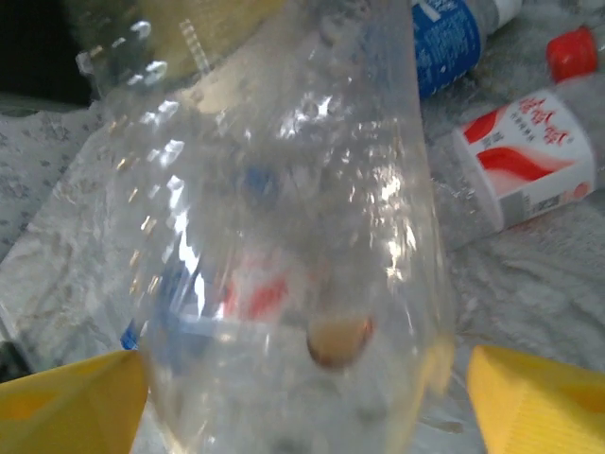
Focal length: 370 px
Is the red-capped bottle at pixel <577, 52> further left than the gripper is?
no
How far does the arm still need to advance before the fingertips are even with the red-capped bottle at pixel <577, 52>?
6.6 in
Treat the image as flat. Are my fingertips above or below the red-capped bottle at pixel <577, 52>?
below
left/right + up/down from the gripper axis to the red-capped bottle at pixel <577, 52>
right: 6.3 in, then up: 2.9 in
